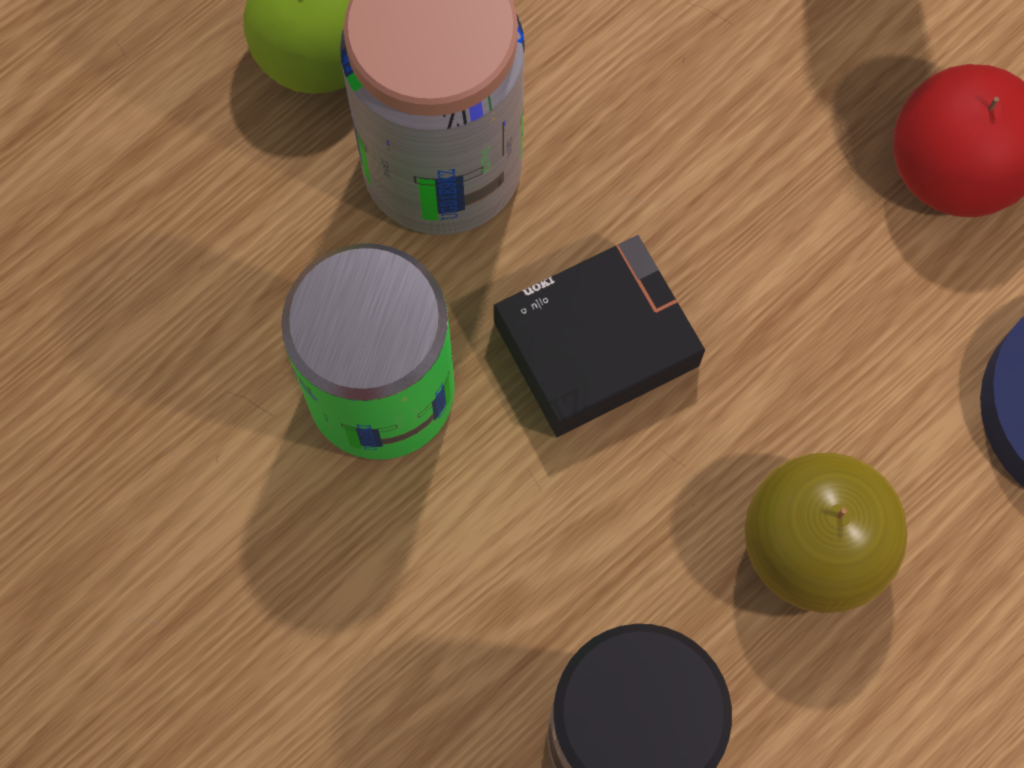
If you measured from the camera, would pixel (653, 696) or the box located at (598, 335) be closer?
Pixel (653, 696).
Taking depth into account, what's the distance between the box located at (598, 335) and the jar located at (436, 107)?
15.2cm.
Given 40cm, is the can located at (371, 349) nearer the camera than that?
No.
